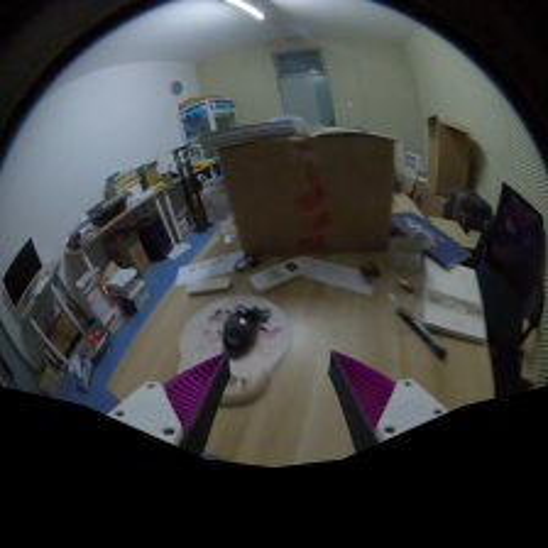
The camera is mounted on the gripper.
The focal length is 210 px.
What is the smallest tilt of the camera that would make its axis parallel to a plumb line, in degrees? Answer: 52
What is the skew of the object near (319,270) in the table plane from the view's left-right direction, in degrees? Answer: 37
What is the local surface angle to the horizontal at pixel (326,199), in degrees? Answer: 90
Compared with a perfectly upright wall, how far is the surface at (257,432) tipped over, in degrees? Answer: 90
